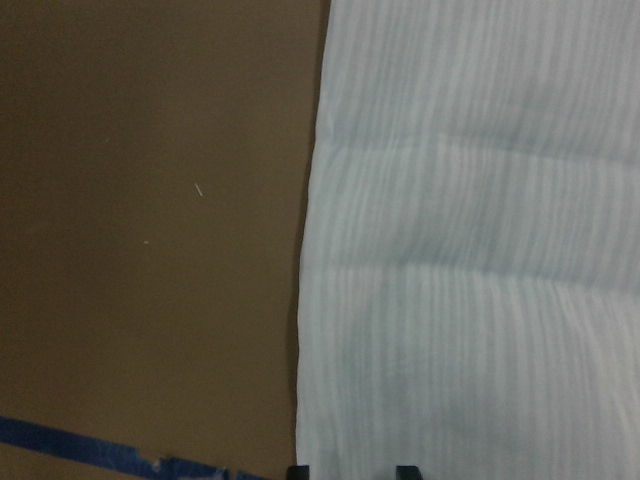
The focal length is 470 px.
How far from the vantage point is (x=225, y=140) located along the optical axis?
167mm

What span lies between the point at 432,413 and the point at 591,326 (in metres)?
0.060

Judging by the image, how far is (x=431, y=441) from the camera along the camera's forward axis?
157 millimetres

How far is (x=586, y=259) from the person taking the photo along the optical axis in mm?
154

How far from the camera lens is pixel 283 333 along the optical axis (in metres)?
0.164

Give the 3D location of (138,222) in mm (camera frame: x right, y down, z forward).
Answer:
(-66, -7, 170)

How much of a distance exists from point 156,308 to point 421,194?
4.04 inches

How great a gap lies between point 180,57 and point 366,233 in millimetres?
93

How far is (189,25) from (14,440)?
167mm

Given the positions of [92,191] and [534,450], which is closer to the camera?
[534,450]

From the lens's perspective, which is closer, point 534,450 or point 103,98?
point 534,450

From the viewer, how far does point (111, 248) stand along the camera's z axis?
170 mm

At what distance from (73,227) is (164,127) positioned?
0.164 feet

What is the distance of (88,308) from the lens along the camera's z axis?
6.72 inches

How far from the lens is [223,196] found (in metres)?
0.167

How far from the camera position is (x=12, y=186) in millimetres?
174

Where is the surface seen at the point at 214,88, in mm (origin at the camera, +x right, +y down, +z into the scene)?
(-38, -56, 168)

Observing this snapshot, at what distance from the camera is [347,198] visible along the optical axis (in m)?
0.161

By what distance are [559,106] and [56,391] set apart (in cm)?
20.5

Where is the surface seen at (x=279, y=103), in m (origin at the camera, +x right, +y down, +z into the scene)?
(-0.015, -0.050, 0.166)
